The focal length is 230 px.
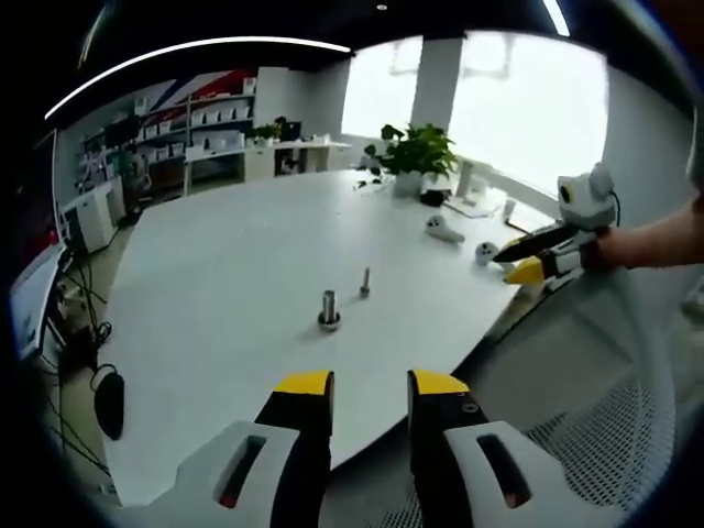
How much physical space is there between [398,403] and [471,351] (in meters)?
0.16

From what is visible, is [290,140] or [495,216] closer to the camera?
[495,216]

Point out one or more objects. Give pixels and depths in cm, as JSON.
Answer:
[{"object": "white table", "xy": [220, 263], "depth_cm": 45.5}, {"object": "potted plant", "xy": [417, 149], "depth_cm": 89.6}, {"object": "thin threaded stud", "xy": [365, 285], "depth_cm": 41.9}, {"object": "thick stud", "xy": [329, 309], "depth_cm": 33.5}]

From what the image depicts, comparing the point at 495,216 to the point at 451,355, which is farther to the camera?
the point at 495,216

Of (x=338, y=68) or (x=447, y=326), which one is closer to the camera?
(x=447, y=326)

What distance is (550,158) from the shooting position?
170.8cm

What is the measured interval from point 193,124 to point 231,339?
5384mm

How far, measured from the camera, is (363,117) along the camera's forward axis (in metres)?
3.45

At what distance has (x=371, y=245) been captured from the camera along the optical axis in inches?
23.41

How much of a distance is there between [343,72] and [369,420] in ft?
16.79

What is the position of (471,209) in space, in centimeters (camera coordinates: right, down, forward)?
(50.0, -28.4, 102.4)

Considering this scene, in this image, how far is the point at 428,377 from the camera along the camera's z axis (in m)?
0.10

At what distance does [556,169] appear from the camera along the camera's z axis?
1712 mm

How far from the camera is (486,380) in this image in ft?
0.97

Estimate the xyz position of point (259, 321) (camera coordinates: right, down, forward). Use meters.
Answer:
(-0.178, 0.087, 0.346)

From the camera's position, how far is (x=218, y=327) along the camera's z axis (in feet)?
1.04

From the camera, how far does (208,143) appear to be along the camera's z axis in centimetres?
357.9

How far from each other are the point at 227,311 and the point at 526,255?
478mm
